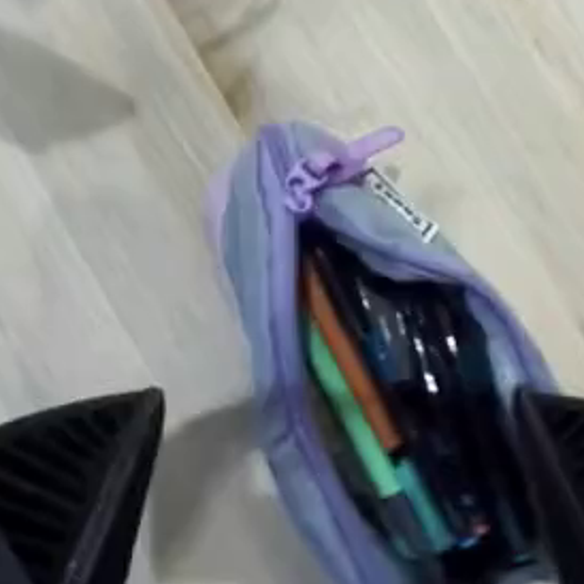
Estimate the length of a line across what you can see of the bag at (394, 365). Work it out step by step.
Actual span ≈ 9.7 cm
Edge pixels: (263, 448), (499, 299)
Apparent span = √((499 − 263)² + (448 − 299)²) = 279 px
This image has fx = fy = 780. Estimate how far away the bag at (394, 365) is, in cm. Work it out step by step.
Depth = focal length × actual span ÷ apparent span = 780 × 9.7 ÷ 279 = 27.1 cm
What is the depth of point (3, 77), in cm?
35.7
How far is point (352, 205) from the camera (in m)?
0.274
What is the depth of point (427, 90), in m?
0.365
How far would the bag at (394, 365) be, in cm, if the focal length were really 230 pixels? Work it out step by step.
Depth = focal length × actual span ÷ apparent span = 230 × 9.7 ÷ 279 = 8.0 cm
